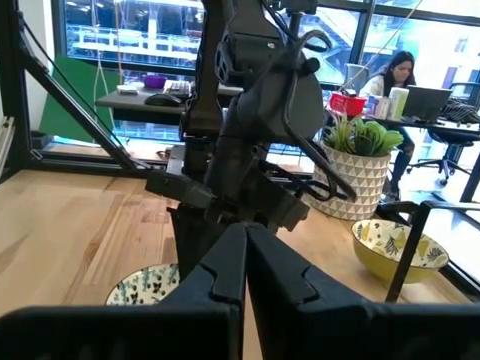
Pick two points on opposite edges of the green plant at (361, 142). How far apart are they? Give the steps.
True size ≈ 6.6 cm
Opposite edges: (359, 155), (367, 121)
Size in pixels = sqrt((367 - 359)^2 + (155 - 121)^2) = 35 px
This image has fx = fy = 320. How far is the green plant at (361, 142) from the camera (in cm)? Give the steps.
Distance = focal length * true size / size in pixels = 320 * 6.6 / 35 = 60.3 cm
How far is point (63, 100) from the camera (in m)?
0.633
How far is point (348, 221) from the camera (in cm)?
60.4
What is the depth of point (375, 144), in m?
0.575
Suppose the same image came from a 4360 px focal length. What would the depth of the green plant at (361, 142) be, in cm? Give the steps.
Distance = focal length * true size / size in pixels = 4360 * 6.6 / 35 = 822.2 cm
